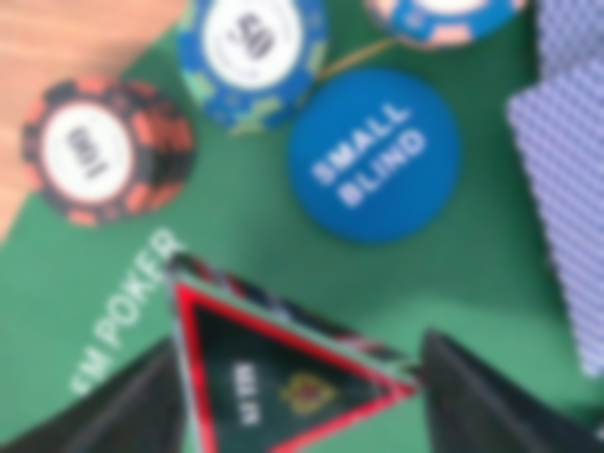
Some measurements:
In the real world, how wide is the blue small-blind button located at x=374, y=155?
Maybe 4.8 centimeters.

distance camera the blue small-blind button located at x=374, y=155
10.4 centimeters, roughly.

